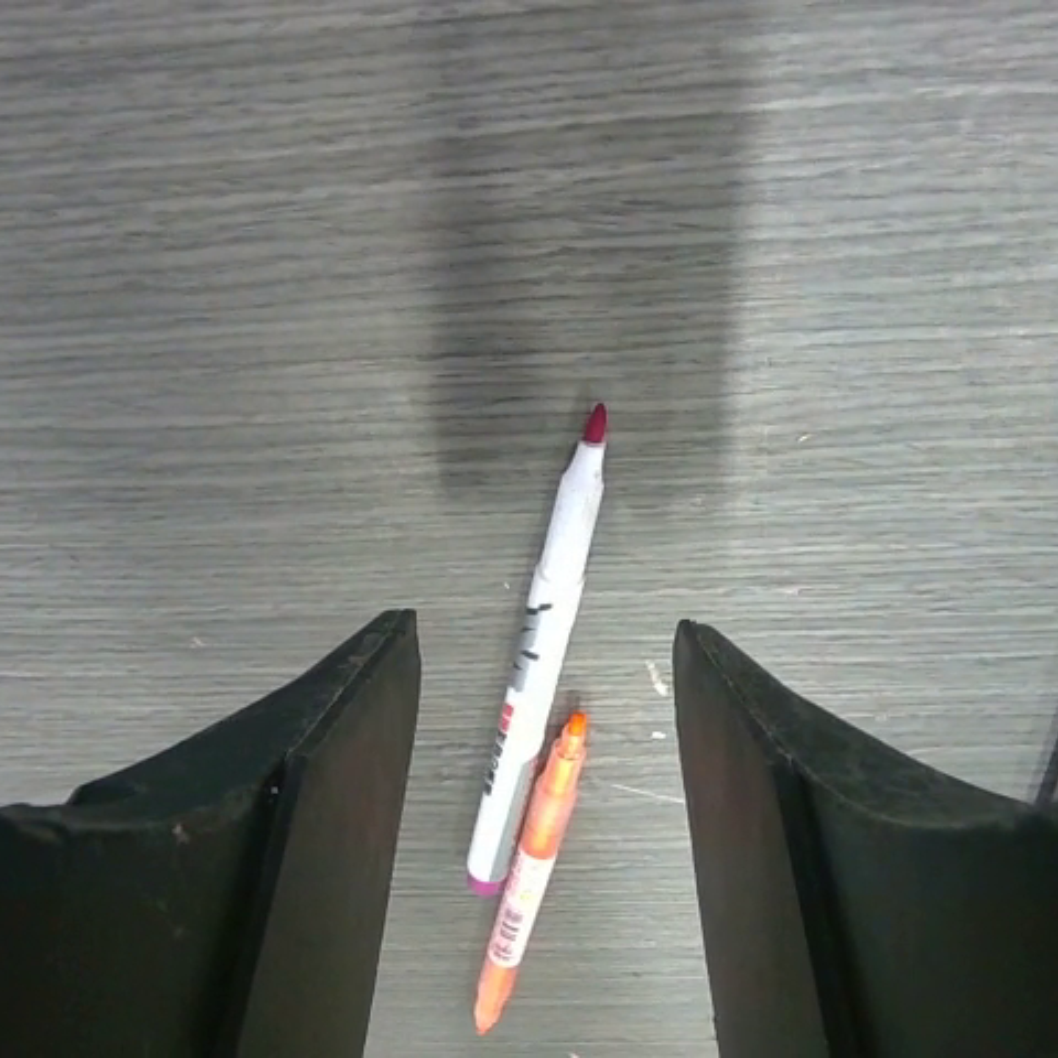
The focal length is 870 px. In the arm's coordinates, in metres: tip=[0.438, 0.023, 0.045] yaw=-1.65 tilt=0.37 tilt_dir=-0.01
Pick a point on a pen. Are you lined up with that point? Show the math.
Pen: at (558, 583)
Spot straight below the gripper: (547, 568)
Offset right in the picture ≈ 0.001 m
Offset up in the picture ≈ -0.004 m
Picture right, in the arm's axes = (cos(yaw), sin(yaw)) = (cos(-1.65), sin(-1.65)) = (-0.079, -0.997)
Picture up, in the arm's axes = (-sin(yaw), cos(yaw)) = (0.997, -0.079)
Move = offset right × picture right + offset up × picture up = 0.001 × (-0.079, -0.997) + (-0.004) × (0.997, -0.079) = (-0.004, -0.001) m
Goal = tip + move = (0.438, 0.023) + (-0.004, -0.001) = (0.434, 0.022) m
Length of the move = √((-0.004)² + (-0.001)²) = 0.004 m
Lined up (within 0.02 m)? 0.004 < 0.02, so yes
